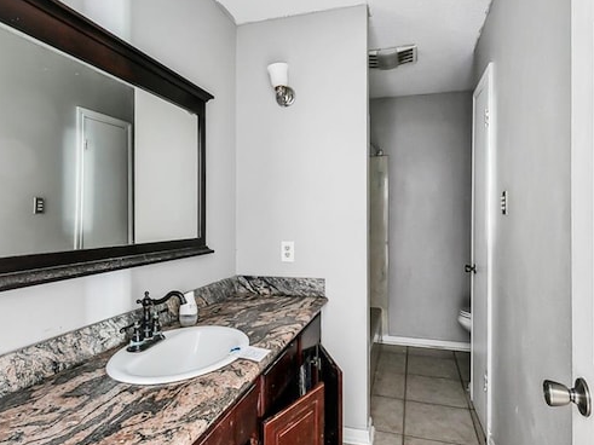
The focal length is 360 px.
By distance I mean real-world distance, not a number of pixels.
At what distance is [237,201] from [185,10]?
3.31ft

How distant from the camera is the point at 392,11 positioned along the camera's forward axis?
2048mm

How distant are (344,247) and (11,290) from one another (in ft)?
4.75

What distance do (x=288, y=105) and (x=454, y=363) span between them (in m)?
2.54

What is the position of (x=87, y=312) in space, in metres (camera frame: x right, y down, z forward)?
(-0.69, 0.30, 1.22)

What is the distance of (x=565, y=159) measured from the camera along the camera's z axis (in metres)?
1.07

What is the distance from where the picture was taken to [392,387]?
2.64 meters

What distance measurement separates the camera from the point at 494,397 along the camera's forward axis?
1.86m

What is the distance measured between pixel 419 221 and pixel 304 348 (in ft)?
7.56

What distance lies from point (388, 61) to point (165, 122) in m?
1.81

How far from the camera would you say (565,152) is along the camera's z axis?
3.50ft

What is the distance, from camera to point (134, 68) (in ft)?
4.67

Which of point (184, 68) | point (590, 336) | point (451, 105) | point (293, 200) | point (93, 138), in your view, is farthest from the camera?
point (451, 105)

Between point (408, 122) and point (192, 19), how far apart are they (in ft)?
7.90

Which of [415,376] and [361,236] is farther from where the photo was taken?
[415,376]

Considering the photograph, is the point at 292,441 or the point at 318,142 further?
the point at 318,142

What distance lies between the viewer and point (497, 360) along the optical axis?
70.8 inches

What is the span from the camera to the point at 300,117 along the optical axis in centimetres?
208

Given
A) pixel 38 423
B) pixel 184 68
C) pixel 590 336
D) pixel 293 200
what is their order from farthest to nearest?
pixel 293 200 > pixel 184 68 > pixel 38 423 > pixel 590 336

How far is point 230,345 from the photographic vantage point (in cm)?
133

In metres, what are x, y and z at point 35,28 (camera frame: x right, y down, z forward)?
(-0.74, -0.55, 1.05)

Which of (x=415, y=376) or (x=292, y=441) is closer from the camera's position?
(x=292, y=441)

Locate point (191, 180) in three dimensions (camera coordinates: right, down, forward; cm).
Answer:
(-51, -20, 179)
